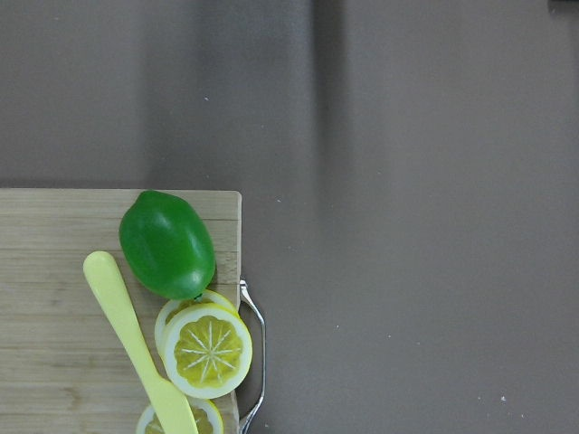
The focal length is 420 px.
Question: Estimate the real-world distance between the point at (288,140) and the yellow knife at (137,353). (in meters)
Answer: Roughly 0.181 m.

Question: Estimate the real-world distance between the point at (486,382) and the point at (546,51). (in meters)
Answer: Roughly 0.256 m.

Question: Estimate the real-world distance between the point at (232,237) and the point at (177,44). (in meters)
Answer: Roughly 0.149 m.

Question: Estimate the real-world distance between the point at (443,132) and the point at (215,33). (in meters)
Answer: Roughly 0.185 m.

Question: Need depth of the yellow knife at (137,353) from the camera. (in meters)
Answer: Roughly 0.279 m.

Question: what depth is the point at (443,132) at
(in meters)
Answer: Roughly 0.315 m.

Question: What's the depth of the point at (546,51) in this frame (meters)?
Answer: Roughly 0.319 m.

